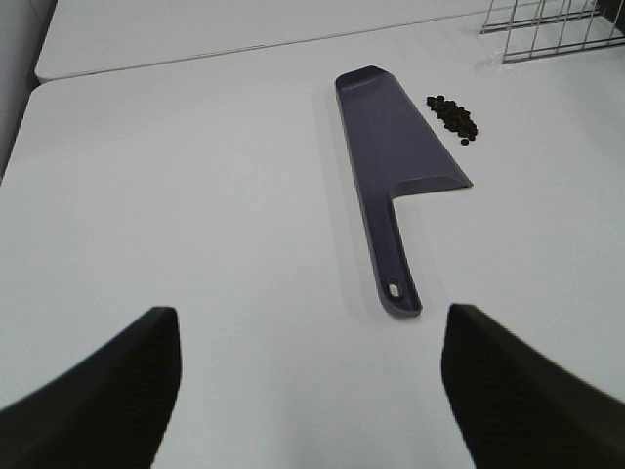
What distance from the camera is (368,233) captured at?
46.2 cm

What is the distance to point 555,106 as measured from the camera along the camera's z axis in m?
0.573

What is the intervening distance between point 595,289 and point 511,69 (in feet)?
1.093

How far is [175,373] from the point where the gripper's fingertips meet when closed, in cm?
3.3

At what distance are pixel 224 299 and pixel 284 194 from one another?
13.4 cm

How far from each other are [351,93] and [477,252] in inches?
10.66

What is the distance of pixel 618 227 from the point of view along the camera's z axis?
452 millimetres

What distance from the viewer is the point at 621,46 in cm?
64.8

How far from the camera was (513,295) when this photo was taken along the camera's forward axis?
412mm

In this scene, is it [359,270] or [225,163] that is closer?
[359,270]

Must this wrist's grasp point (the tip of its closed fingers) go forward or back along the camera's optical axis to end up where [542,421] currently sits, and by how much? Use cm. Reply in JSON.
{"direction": "back", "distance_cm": 4.5}

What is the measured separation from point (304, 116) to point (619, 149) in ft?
1.146

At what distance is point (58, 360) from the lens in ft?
1.311

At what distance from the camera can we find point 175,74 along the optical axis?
2.214 feet

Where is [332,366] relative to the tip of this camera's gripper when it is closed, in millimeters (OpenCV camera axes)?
(17, 89, 259)

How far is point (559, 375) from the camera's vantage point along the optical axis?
0.086 metres

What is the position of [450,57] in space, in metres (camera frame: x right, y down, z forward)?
(0.190, -0.212, 0.658)

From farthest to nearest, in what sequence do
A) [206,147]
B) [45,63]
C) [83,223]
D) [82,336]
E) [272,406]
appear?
[45,63], [206,147], [83,223], [82,336], [272,406]

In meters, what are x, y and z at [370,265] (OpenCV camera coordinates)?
(0.055, 0.048, 0.442)

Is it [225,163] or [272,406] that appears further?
[225,163]

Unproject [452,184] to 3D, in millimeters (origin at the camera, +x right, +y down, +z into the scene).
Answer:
(146, -30, 496)

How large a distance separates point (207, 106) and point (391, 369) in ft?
1.329

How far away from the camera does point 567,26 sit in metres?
0.687

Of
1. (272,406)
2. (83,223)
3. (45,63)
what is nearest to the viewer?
(272,406)

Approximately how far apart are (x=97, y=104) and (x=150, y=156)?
0.475 ft

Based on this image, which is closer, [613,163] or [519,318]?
[519,318]

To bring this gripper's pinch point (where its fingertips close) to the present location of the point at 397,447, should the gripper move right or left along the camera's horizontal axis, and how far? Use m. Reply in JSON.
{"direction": "right", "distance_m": 0.061}
